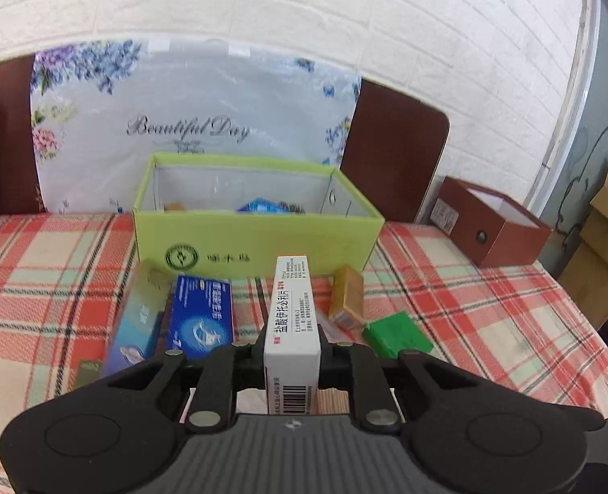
From the camera's viewpoint, the farther of the green storage box located at (255, 231) and the spot at pixel (402, 277) is the spot at pixel (402, 277).
Looking at the dark wooden headboard located at (398, 146) and the floral plastic bag located at (191, 118), the one further back is the dark wooden headboard.
The spot at pixel (428, 48) lies at roughly 16.2 inches from the camera.
